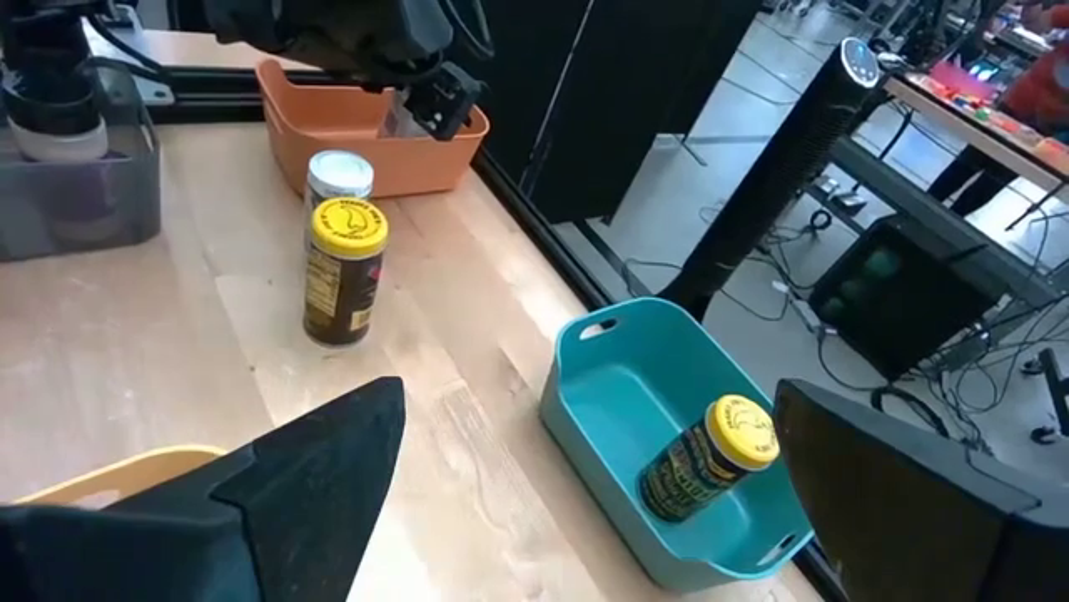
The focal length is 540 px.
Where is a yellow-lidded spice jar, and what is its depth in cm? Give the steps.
Location: (351, 228)
Edges: (306, 267), (380, 275)
Size in pixels = √((380 - 306)² + (275 - 267)²) = 74 px
Physical size ≈ 5.0 cm
Distance from the camera = focal length × physical size / size in pixels = 540 × 5.0 / 74 = 36.5 cm
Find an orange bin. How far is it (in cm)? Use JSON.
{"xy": [321, 117], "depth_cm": 56.9}
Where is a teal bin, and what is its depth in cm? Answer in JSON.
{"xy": [643, 368], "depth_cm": 48.3}
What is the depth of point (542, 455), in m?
0.409
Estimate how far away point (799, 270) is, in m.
2.541
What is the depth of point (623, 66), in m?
1.625
